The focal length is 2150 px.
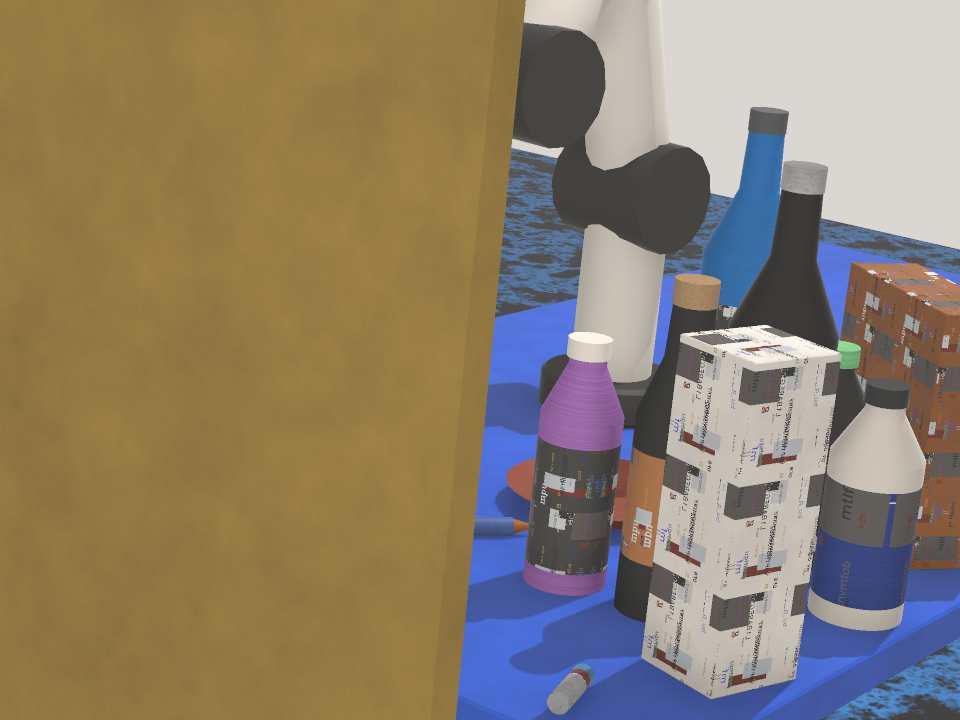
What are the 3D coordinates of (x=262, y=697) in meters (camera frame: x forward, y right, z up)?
(1.076, -0.109, -0.169)

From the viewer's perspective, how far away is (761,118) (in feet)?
5.468

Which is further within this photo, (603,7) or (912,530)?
(603,7)

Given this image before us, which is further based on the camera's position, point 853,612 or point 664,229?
point 664,229

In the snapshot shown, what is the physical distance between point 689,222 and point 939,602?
1.494ft

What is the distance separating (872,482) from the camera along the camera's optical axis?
1.433 m

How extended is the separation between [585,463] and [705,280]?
15.0 cm

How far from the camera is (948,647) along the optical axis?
10.878ft

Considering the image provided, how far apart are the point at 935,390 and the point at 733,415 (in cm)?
31.1

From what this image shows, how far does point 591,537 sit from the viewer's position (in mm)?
1464

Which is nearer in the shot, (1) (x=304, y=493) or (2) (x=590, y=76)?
(1) (x=304, y=493)

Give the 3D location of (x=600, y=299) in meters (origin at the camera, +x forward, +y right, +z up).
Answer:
(1.853, 0.104, 0.052)

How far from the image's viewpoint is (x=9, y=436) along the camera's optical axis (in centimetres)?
116.6

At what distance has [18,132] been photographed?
44.16 inches

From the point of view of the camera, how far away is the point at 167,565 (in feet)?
3.621

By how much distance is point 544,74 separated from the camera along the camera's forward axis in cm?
164.7

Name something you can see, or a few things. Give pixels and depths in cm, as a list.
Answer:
- battery [570,689]: 129.0 cm
- box [739,507]: 129.4 cm

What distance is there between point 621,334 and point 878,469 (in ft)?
1.507
